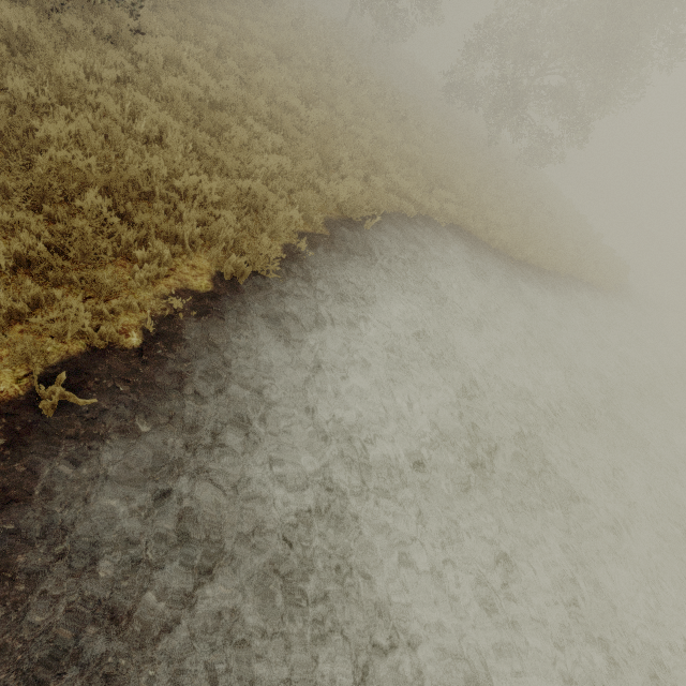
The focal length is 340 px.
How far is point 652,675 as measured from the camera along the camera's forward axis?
5270 millimetres

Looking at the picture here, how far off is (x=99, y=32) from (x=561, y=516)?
13.7m

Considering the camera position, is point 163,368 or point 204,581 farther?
point 163,368

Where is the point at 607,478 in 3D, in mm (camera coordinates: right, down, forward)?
(6126, 3144, 7953)

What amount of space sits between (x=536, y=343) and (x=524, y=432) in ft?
13.2

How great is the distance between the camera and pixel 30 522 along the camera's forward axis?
2857 millimetres

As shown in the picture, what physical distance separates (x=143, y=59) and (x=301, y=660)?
11.1 meters

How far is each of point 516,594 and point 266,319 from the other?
5468mm

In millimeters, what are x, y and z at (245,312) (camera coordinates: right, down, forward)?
(-1509, -475, 5336)

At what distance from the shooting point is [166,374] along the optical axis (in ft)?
13.6

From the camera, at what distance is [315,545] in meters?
3.96

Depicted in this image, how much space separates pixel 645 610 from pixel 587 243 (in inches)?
810

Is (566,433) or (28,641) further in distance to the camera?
(566,433)

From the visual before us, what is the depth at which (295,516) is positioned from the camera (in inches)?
158

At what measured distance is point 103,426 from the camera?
350 centimetres

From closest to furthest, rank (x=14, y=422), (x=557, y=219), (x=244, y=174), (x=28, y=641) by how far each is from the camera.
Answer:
(x=28, y=641)
(x=14, y=422)
(x=244, y=174)
(x=557, y=219)

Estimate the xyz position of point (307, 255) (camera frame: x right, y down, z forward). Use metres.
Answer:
(-0.73, -1.79, 7.02)

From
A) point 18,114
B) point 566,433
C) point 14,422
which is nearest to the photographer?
point 14,422

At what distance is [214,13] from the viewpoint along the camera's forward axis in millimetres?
11930

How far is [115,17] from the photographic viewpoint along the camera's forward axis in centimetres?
770

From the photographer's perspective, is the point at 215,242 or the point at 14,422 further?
the point at 215,242

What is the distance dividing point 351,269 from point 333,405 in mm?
3504

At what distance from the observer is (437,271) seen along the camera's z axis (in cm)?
978
